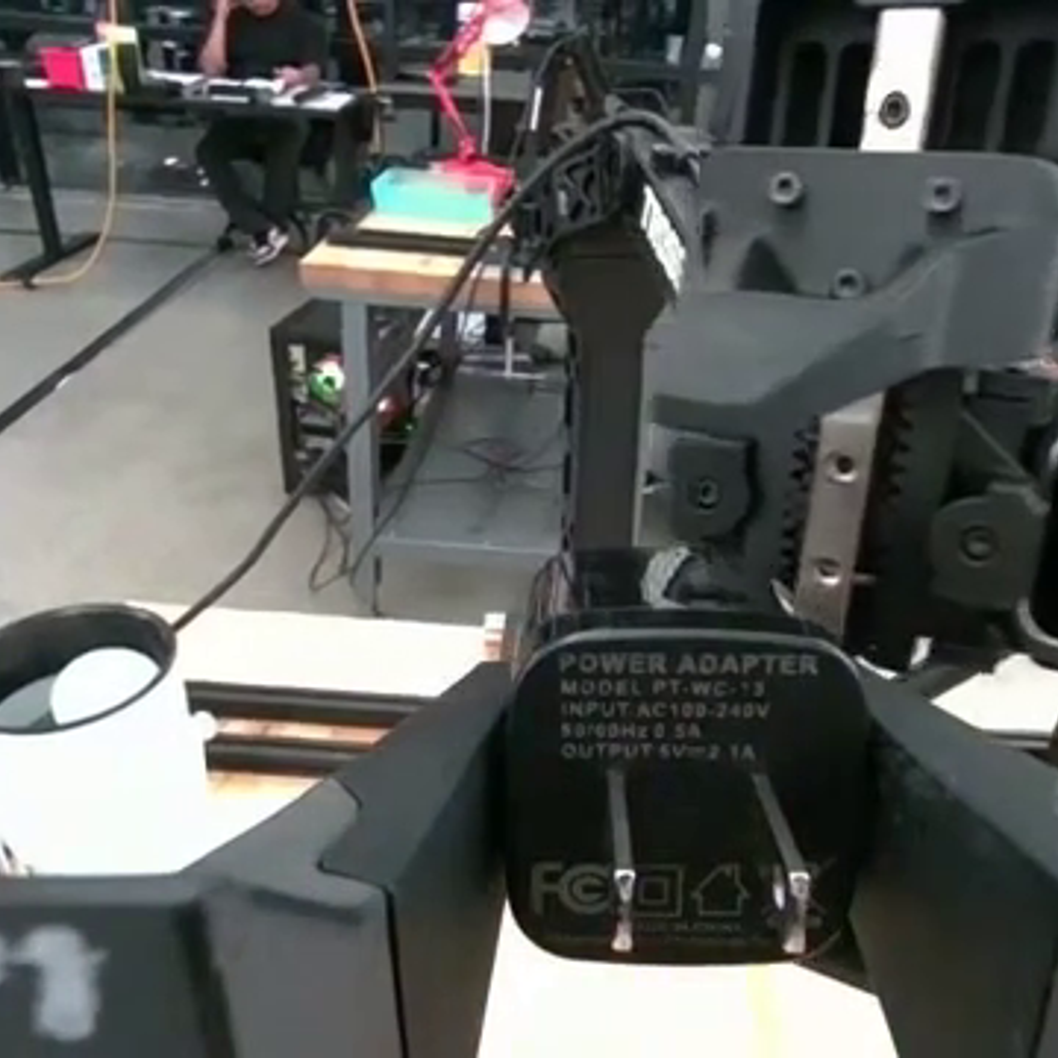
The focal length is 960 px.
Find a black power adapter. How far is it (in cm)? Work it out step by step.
Position in the image: (689, 715)
Edges: (506, 758), (868, 758)
Size in pixels = 868 - 506 = 362 px
Real size ≈ 3.2 cm
Depth = focal length * real size / size in pixels = 960 * 3.2 / 362 = 8.5 cm
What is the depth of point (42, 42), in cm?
352.2
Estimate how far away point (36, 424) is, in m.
2.88
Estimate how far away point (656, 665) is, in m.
0.08
